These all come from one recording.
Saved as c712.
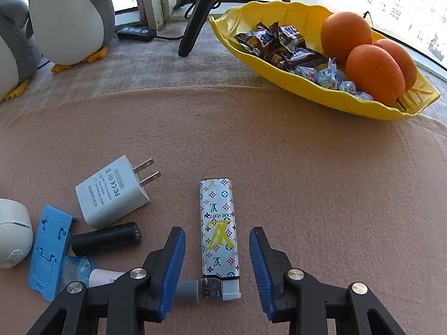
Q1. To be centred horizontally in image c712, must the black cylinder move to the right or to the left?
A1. right

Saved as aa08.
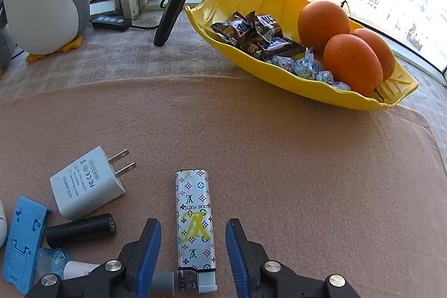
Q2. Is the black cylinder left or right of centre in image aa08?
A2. left

